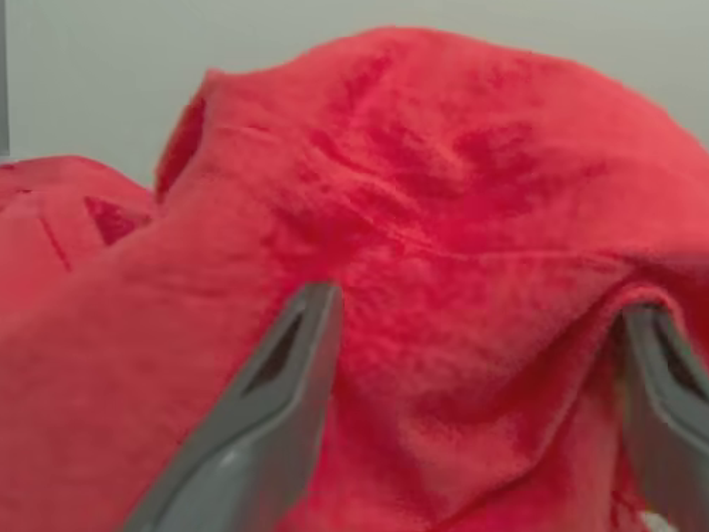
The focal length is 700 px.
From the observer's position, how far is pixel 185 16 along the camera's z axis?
588 mm

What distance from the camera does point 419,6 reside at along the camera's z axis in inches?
26.69

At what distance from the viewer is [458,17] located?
69.9 cm

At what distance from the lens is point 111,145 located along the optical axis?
0.621 meters

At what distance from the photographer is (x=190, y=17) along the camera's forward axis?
1.935 ft

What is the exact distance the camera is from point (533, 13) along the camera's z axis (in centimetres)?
74.6

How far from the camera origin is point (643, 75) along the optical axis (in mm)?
886
